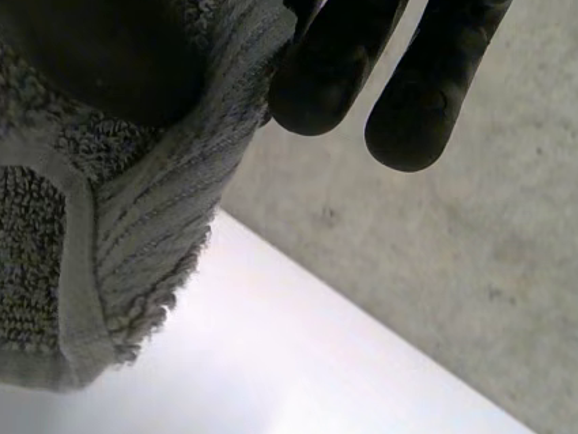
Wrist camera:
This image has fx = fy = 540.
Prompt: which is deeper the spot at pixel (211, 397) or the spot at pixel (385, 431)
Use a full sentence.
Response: Ranking the spot at pixel (211, 397) and the spot at pixel (385, 431) by depth, the farther comes out as the spot at pixel (385, 431).

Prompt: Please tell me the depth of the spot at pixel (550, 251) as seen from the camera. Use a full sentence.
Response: The spot at pixel (550, 251) lies at roughly 608 mm from the camera.

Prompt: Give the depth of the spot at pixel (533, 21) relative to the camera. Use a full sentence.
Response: The distance between the lens and the spot at pixel (533, 21) is 566 mm.

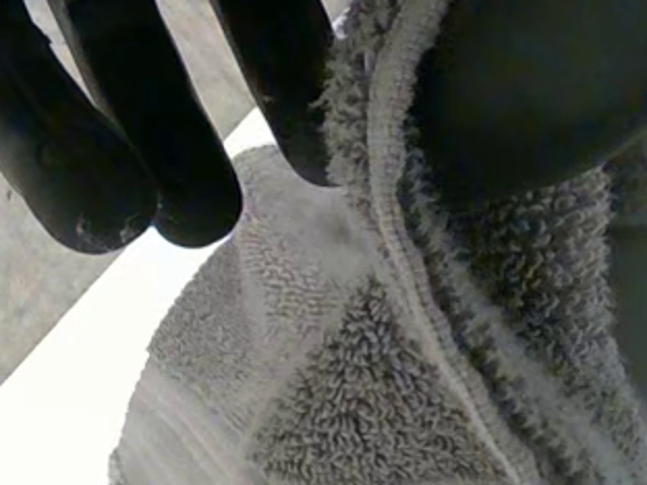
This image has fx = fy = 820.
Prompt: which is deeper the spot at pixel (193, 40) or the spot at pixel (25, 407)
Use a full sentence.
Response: Ranking the spot at pixel (193, 40) and the spot at pixel (25, 407) by depth, the farther comes out as the spot at pixel (193, 40).

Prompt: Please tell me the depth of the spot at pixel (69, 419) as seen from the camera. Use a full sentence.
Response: The spot at pixel (69, 419) lies at roughly 502 mm from the camera.

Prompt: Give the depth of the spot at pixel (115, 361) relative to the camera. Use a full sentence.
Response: The distance between the lens and the spot at pixel (115, 361) is 514 mm.

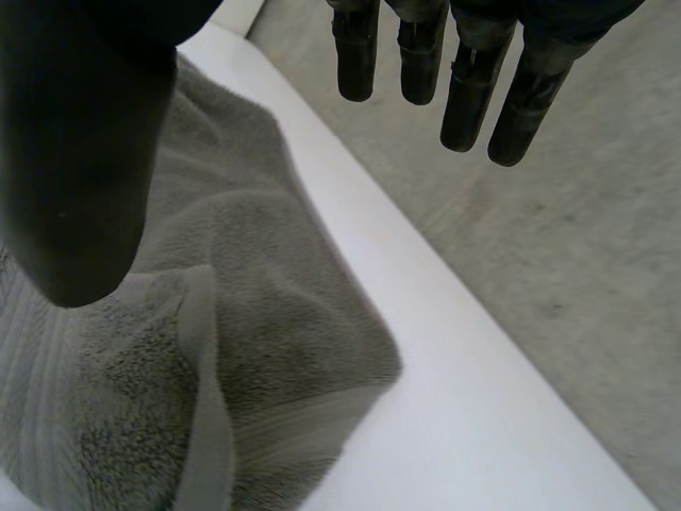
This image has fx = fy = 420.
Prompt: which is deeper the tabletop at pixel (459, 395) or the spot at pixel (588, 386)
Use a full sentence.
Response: Ranking the tabletop at pixel (459, 395) and the spot at pixel (588, 386) by depth, the farther comes out as the spot at pixel (588, 386).

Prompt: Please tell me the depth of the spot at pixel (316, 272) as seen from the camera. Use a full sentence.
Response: The spot at pixel (316, 272) lies at roughly 413 mm from the camera.

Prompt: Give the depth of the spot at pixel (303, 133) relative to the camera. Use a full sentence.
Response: The distance between the lens and the spot at pixel (303, 133) is 663 mm.

